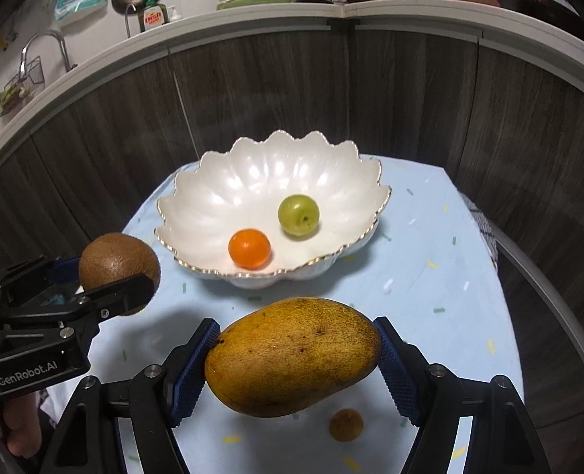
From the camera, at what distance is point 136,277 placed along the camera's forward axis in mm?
116

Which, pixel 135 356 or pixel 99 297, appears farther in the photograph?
pixel 135 356

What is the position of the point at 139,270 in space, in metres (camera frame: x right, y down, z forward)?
(-0.091, 0.018, 0.126)

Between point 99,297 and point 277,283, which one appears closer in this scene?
point 99,297

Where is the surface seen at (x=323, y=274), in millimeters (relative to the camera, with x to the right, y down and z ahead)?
(34, 41, 263)

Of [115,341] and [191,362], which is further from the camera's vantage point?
[115,341]

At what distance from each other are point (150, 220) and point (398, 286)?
0.374 metres

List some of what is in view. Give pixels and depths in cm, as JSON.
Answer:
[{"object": "cloth", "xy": [431, 299], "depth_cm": 22.0}]

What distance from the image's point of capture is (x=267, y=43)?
0.448 metres

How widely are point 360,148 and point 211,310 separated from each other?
61.9 centimetres

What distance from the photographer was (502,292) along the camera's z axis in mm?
201

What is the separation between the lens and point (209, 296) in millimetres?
257

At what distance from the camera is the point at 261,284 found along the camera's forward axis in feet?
0.715

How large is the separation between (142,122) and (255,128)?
11.16 inches

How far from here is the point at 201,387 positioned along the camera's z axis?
0.271ft

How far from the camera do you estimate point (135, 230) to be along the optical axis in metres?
0.348

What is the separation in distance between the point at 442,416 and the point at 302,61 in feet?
2.214

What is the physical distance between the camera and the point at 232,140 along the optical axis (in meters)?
0.583
